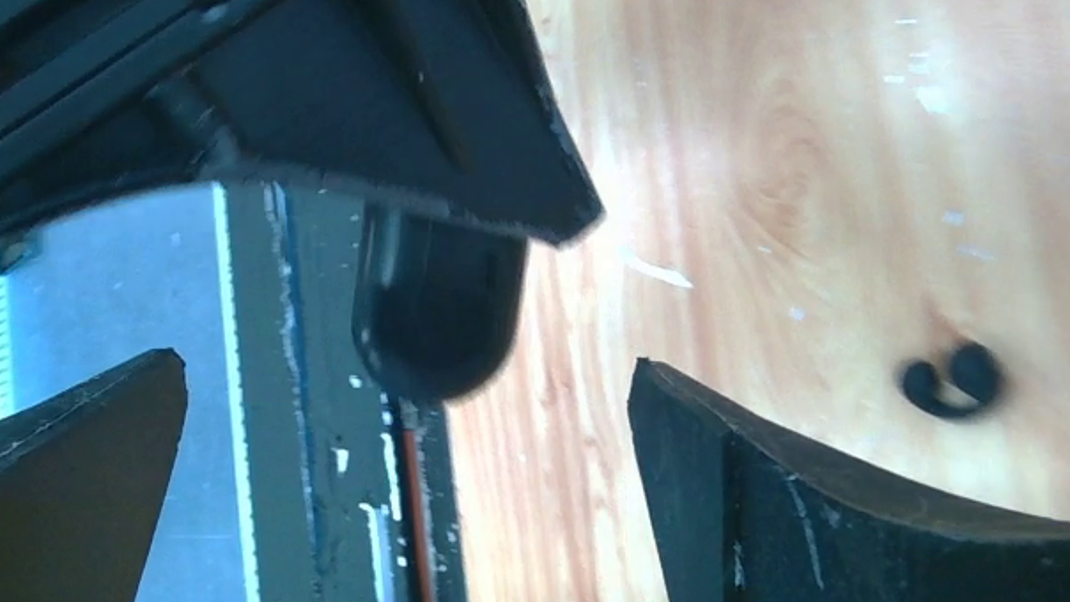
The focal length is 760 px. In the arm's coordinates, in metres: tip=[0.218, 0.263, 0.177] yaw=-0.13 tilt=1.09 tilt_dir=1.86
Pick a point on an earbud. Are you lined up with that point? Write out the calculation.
Earbud: at (975, 372)
Where the gripper would land if lowered vertically: (478, 370)
Error right in the image ≈ 0.082 m
Error up in the image ≈ -0.004 m
Image right, in the arm's axes = (cos(yaw), sin(yaw)) = (cos(-0.13), sin(-0.13)) = (0.992, -0.130)
Image up, in the arm's axes = (-sin(yaw), cos(yaw)) = (0.130, 0.992)
Move = error right * image right + error up * image up = 0.082 * (0.992, -0.130) + (-0.004) * (0.130, 0.992) = (0.081, -0.015) m
New position = tip + move = (0.218, 0.263) + (0.081, -0.015) = (0.299, 0.248) m
Distance to move = sqrt(0.081^2 + (-0.015)^2) = 0.082 m
Lined up (within 0.02 m)? 0.082 >= 0.02, so no
